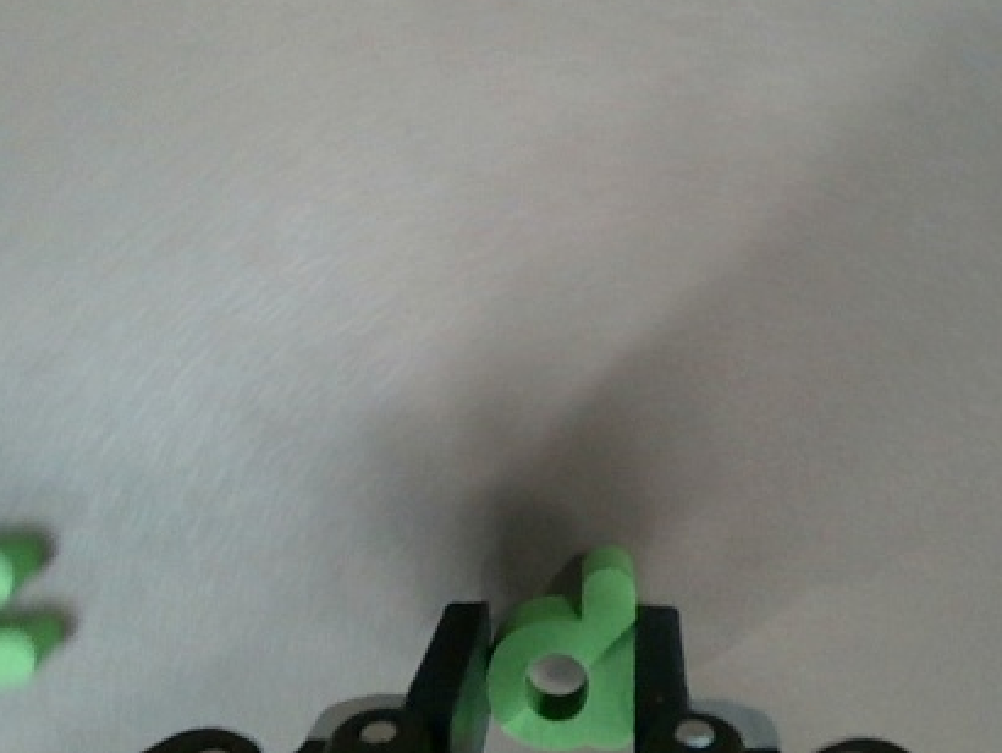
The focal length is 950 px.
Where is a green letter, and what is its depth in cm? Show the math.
Pixel: (565, 651)
Endpoints: (492, 649), (634, 649)
Size in the image = 634 - 492 = 142 px
Actual size ~ 2.3 cm
Distance from the camera = focal length * actual size / size in the image = 950 * 2.3 / 142 = 15.4 cm
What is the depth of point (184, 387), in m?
0.152
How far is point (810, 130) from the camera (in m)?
0.146
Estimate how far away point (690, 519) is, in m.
0.159
